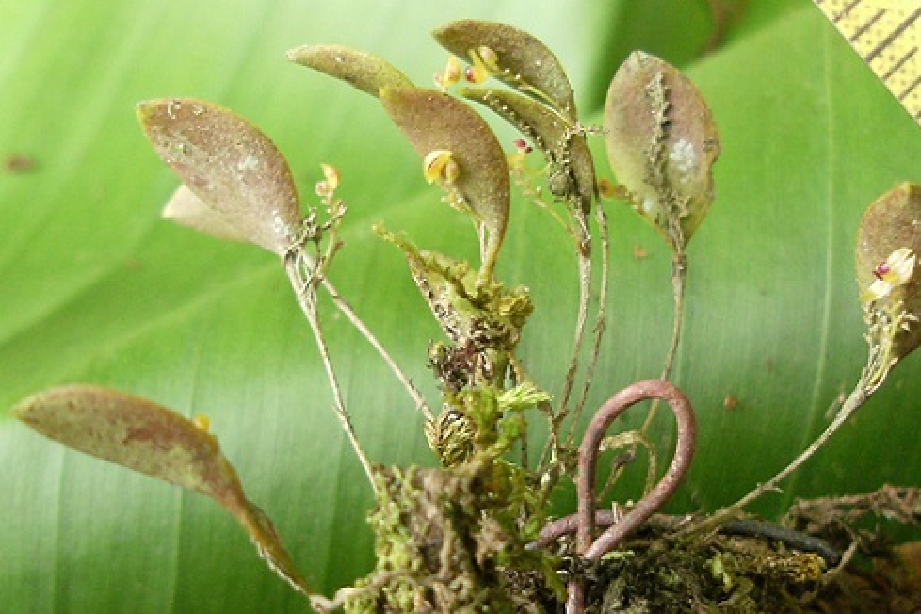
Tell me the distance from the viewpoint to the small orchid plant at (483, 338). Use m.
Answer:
Approx. 0.07m.
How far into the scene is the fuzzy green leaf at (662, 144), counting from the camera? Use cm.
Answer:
Approx. 8cm.
